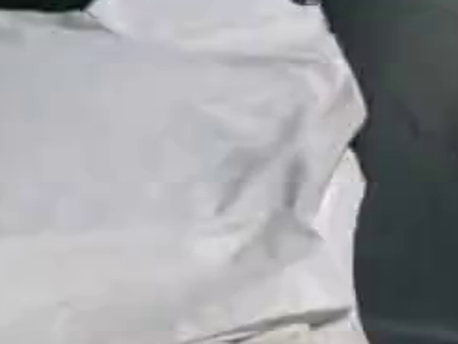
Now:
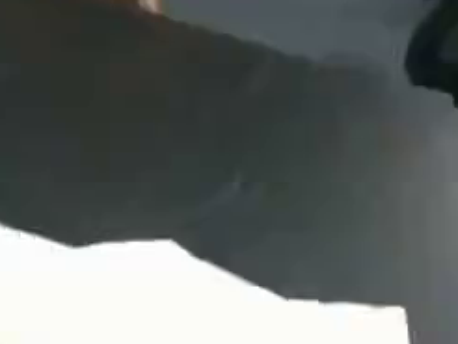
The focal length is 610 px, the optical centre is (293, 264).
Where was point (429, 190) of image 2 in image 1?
[336, 26]
